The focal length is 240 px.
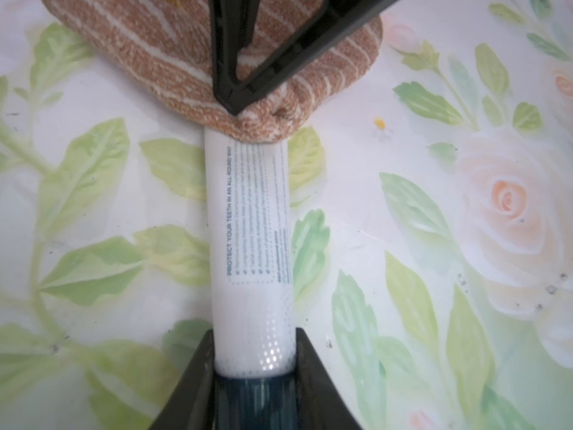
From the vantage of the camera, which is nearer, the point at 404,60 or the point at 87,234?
the point at 87,234

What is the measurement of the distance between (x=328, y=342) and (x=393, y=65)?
17.5cm

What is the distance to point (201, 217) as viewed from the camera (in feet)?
0.35

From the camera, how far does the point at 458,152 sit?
17.0 centimetres

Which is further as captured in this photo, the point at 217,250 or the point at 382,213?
the point at 382,213

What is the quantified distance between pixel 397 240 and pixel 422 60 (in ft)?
0.45

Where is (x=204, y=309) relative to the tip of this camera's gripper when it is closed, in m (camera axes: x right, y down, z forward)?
(-0.023, -0.012, 0.000)

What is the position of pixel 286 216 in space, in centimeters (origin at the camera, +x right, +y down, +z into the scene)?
(-0.1, 0.0, 10.7)

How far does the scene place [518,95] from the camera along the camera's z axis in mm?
208

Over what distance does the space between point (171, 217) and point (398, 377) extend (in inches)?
4.73

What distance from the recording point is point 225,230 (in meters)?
0.09

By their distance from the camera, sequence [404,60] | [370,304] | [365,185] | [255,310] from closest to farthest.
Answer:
[255,310]
[370,304]
[365,185]
[404,60]

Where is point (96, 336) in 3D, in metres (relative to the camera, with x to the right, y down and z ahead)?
(-0.071, 0.043, 0.083)

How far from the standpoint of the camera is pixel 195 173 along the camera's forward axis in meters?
0.11

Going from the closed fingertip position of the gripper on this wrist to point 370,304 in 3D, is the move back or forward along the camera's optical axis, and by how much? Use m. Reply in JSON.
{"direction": "forward", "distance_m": 0.025}

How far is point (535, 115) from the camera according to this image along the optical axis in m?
0.20

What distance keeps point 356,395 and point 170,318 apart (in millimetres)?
82

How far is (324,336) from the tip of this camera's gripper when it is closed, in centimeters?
3.0

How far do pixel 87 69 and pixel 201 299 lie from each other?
0.12 meters

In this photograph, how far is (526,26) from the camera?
9.69 inches

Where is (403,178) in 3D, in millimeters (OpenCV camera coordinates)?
(67, -20, 150)

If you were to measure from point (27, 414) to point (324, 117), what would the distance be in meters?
0.17

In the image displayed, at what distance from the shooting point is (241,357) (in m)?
0.07

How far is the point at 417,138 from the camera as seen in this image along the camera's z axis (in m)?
0.16

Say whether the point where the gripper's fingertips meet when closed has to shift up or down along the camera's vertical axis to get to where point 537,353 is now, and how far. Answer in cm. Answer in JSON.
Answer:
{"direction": "down", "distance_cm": 1.8}

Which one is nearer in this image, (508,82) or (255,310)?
(255,310)

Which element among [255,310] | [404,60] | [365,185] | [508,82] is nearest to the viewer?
[255,310]
